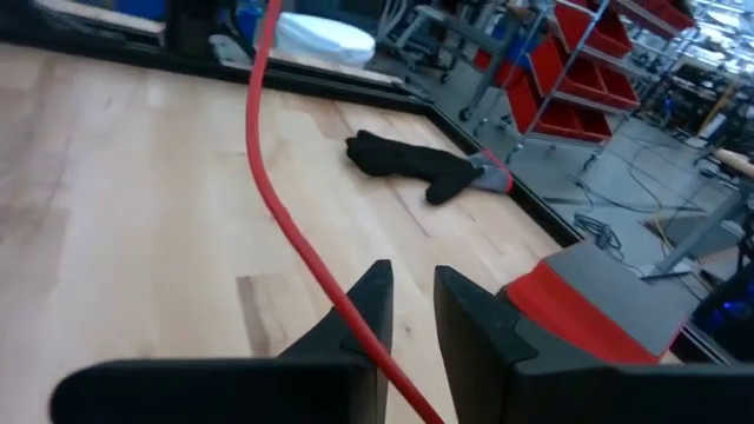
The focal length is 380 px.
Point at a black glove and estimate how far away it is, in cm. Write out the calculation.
Position in the image: (383, 157)
Edge pixels: (354, 138), (463, 188)
Size in the image = sqrt((463 - 354)**2 + (188 - 138)**2) = 120 px
Physical size ~ 13.9 cm
Depth = focal length * physical size / size in the image = 380 * 13.9 / 120 = 44.0 cm
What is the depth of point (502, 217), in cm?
44.3
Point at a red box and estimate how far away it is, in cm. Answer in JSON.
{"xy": [582, 84], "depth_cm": 289.4}
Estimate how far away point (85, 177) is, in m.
0.27
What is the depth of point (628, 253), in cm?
237.7
